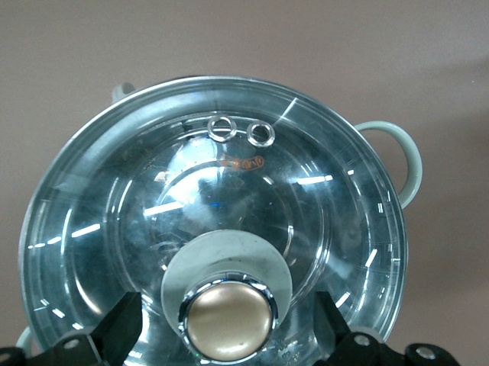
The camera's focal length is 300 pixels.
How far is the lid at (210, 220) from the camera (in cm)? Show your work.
True size ≈ 22.9 cm
Edge pixels: (25, 220), (403, 220)
Apparent size = 403 − 25 = 378 px
Distance = focal length × true size / apparent size = 300 × 22.9 / 378 = 18.2 cm
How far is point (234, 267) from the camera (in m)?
0.145
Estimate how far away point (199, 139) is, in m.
0.185
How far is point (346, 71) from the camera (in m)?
0.315
